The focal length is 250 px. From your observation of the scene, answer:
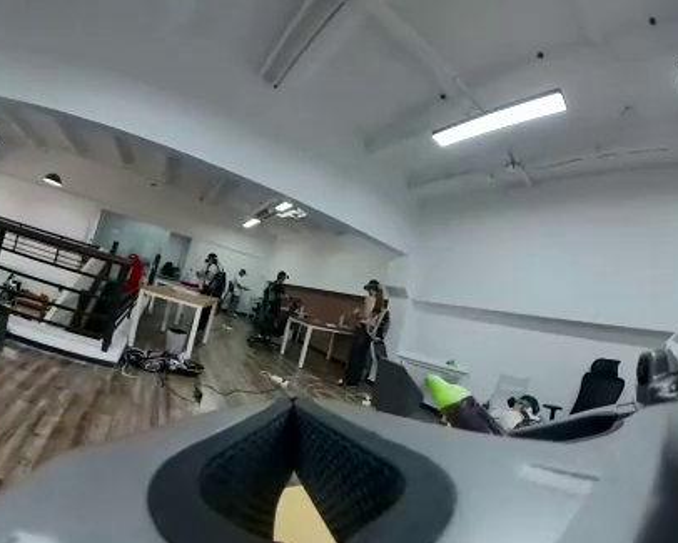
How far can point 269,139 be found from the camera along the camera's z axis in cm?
266.5

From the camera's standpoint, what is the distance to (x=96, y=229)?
12.515ft

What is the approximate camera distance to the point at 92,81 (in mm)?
1411

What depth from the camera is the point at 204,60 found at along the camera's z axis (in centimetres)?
212.2

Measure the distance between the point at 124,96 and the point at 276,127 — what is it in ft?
5.630

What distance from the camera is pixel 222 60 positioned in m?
2.251

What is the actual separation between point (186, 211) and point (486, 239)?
219.22 inches

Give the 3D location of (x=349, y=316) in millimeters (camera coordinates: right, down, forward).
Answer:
(234, 927, 5172)

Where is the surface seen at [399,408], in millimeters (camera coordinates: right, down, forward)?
(445, 940, 1630)

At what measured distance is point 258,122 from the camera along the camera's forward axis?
257.3cm

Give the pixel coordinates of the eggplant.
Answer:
(446, 396)

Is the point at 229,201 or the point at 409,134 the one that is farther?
the point at 229,201

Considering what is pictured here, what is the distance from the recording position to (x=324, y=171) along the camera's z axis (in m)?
3.149

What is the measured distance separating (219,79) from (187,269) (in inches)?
152.15

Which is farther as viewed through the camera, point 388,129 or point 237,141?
point 388,129

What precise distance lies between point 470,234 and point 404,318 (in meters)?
1.606

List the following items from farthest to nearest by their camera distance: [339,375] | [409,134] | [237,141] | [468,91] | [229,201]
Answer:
[229,201] → [339,375] → [409,134] → [237,141] → [468,91]

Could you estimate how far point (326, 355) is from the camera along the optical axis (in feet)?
17.973
